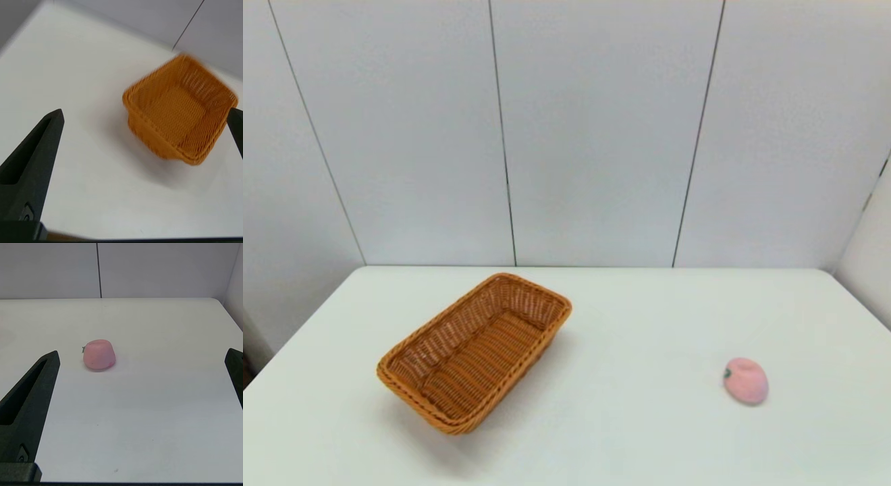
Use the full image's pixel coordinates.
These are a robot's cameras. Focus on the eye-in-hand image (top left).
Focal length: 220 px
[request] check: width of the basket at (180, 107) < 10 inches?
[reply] Yes
